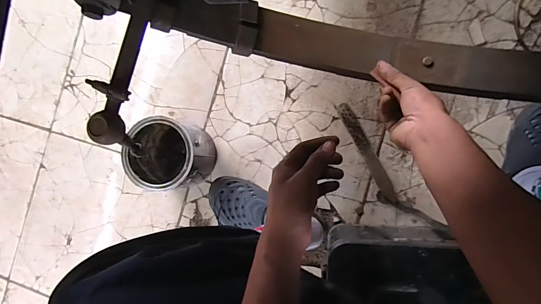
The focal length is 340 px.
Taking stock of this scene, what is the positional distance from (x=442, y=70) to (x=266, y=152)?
0.408 m

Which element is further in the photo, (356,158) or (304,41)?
(356,158)

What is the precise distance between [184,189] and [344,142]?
40.3cm

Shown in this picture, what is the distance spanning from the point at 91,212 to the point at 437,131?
82.7cm

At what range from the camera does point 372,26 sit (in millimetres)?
754

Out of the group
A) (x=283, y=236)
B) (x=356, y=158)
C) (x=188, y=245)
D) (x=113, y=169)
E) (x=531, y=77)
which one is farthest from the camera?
(x=113, y=169)

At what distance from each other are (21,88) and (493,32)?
1.177 m

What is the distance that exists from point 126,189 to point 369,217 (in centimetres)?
58.5

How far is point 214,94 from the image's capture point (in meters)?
0.807

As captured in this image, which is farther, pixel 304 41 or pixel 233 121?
pixel 233 121

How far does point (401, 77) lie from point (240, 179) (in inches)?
16.17

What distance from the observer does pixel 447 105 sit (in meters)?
0.732

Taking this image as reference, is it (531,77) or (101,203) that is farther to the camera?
(101,203)

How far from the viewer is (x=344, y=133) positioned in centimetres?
75.7

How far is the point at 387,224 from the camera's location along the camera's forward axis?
72.6cm

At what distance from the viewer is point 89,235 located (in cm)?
85.3

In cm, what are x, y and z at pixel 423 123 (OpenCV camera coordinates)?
(19.0, -3.5, 41.7)

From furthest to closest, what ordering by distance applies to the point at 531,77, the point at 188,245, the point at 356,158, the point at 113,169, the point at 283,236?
the point at 113,169 → the point at 356,158 → the point at 531,77 → the point at 188,245 → the point at 283,236

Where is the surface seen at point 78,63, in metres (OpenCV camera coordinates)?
(-0.502, -0.232, 0.877)

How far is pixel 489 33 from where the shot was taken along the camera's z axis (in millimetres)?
708

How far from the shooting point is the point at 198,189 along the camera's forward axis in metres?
0.805

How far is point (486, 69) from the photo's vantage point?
47.6 cm

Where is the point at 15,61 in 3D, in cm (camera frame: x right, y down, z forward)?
(-68.7, -24.3, 90.4)
